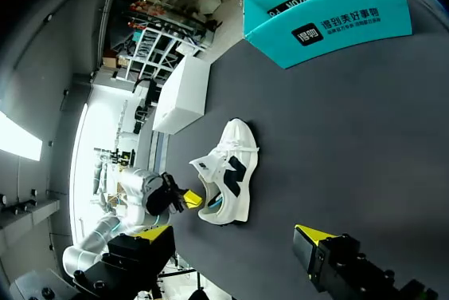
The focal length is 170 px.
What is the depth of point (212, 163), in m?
0.396
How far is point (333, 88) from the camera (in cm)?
28.7
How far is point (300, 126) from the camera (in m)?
0.349
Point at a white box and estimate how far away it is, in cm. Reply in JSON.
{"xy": [181, 105], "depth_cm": 62.1}
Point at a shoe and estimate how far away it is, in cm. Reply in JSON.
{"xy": [225, 171], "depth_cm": 40.2}
